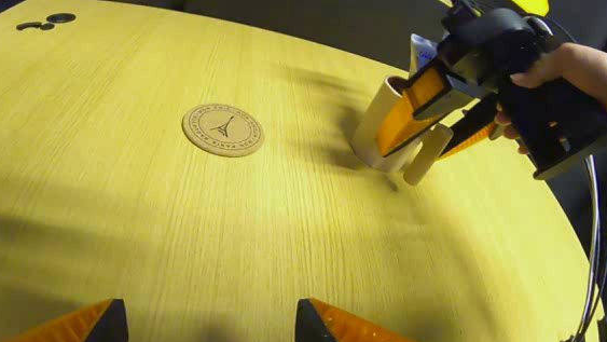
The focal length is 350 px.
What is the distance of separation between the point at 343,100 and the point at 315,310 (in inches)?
17.35

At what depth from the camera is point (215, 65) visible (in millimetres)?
481

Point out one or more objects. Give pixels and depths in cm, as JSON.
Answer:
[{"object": "desk", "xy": [132, 210], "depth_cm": 25.2}]

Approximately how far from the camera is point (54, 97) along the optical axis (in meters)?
0.31

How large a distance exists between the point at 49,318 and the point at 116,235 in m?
0.09

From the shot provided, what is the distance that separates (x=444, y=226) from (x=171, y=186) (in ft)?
1.01

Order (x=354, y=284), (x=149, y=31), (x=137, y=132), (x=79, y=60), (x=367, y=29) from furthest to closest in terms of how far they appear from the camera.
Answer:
(x=367, y=29), (x=149, y=31), (x=79, y=60), (x=137, y=132), (x=354, y=284)

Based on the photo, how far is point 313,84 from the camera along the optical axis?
1.771 feet

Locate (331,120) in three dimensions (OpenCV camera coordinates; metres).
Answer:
(0.041, -0.079, 0.474)

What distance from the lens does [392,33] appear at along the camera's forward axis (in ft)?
2.16

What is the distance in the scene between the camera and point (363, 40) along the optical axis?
67.3 cm

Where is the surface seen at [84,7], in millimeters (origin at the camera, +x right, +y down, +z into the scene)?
(-405, -367, 497)

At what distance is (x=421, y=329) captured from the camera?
0.863 feet

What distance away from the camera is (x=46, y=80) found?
0.32 meters

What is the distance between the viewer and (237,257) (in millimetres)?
262

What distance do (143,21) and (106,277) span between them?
535 mm

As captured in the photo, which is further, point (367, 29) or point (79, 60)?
point (367, 29)

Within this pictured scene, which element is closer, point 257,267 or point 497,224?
point 257,267
